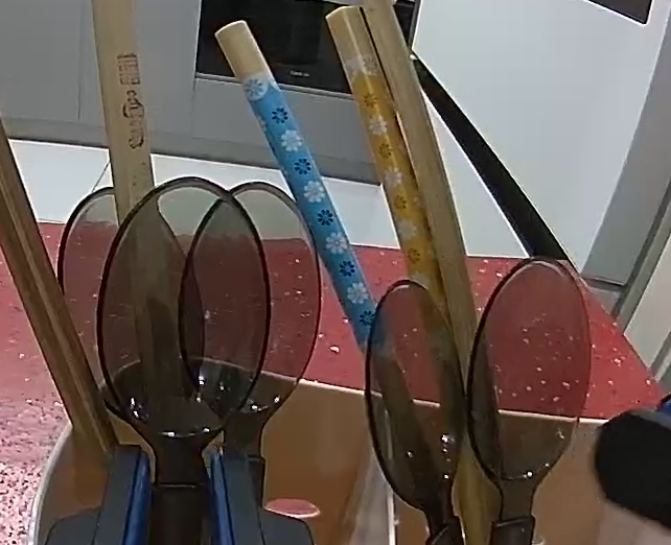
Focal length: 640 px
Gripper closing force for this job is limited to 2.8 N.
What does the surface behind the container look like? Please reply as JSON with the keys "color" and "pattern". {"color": "red", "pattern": "light speckles"}
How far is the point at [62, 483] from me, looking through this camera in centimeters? 11.1
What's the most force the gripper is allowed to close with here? The gripper may close with at most 2.8 N.
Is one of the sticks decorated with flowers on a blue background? Yes, one is.
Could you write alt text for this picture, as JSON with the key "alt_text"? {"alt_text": "Close view of smoky see-through oval pieces in front of wooden sticks, two with floral bands, standing in and around a container."}
